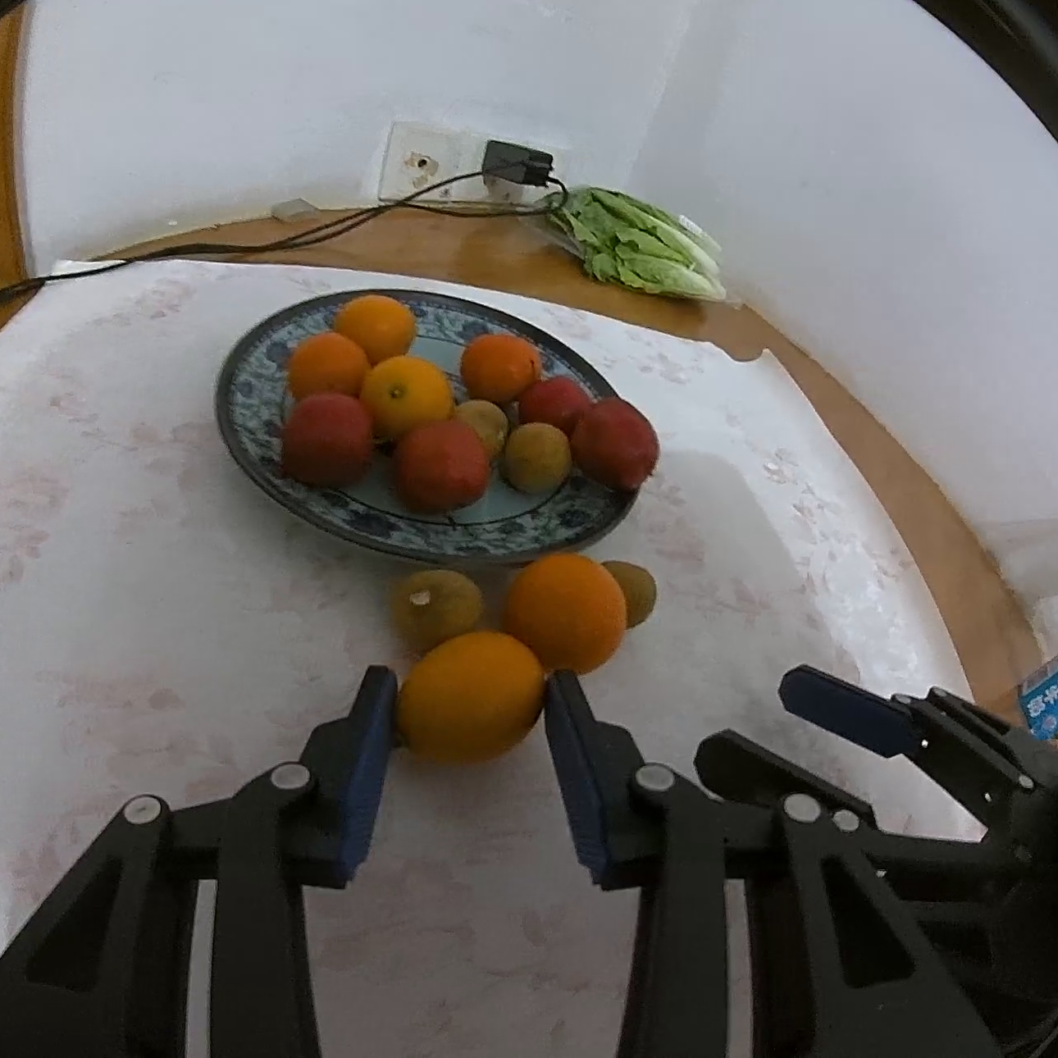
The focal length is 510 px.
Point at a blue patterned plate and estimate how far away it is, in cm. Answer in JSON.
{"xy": [508, 526], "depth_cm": 17.3}
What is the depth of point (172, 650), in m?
0.123
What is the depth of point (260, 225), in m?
0.332
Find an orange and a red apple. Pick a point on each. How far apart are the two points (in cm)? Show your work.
Orange: pixel (567, 608), depth ≈ 13.1 cm
Red apple: pixel (617, 449), depth ≈ 16.7 cm
Offset across the image ≈ 5.7 cm
Depth offset = 16.7 − 13.1 = 3.6 cm
Total distance = √(offset across the image² + depth offset²) = √(5.7² + 3.6²) = 6.7 cm
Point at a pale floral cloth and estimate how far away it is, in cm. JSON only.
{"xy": [75, 615], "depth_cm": 11.8}
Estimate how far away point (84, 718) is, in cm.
10.3
